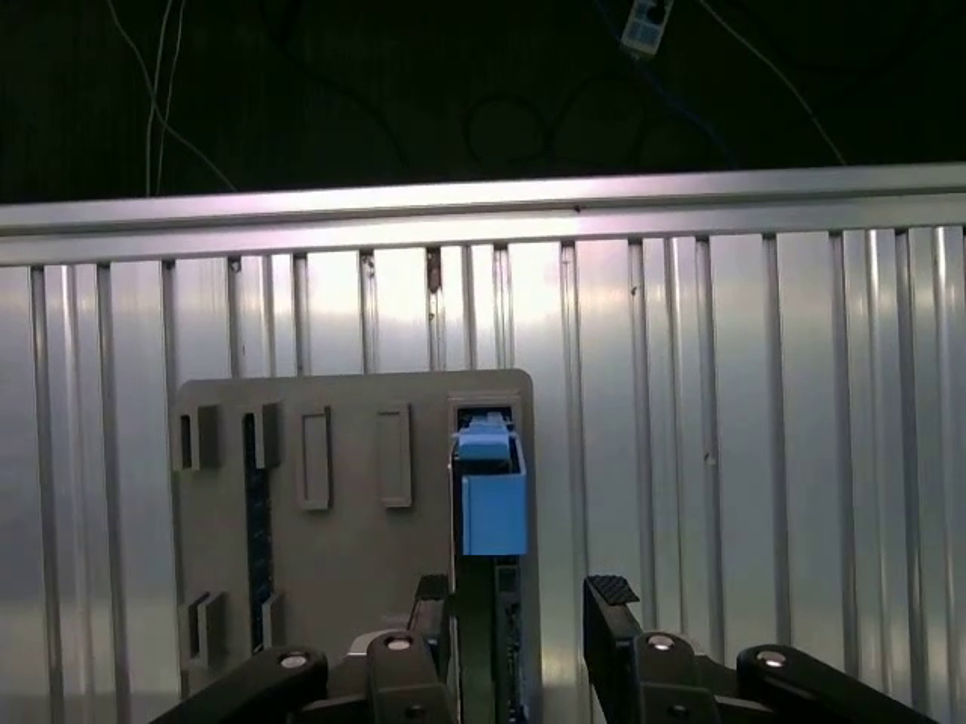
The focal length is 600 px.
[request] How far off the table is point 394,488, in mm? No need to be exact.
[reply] about 18 mm
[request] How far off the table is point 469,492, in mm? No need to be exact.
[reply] about 160 mm
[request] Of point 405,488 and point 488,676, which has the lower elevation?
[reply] point 405,488
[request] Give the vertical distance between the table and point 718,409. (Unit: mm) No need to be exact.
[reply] about 0 mm
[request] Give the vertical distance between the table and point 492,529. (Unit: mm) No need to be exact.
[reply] about 160 mm
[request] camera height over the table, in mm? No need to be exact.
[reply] about 355 mm
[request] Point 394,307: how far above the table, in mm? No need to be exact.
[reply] about 0 mm
